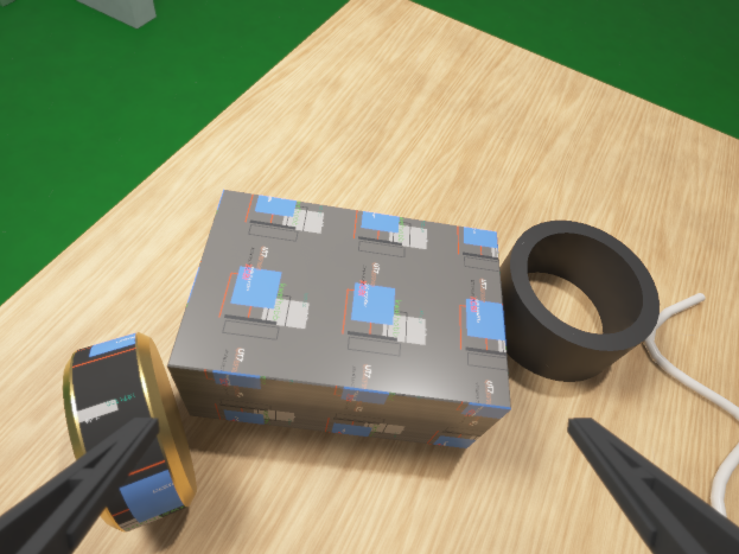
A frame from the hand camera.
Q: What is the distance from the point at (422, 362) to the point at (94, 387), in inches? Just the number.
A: 5.6
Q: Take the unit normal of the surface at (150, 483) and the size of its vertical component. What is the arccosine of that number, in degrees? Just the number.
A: 55
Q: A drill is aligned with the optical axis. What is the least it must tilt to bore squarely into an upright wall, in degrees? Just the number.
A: 55
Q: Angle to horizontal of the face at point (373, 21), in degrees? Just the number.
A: 0
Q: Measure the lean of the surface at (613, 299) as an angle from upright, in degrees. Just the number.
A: 0
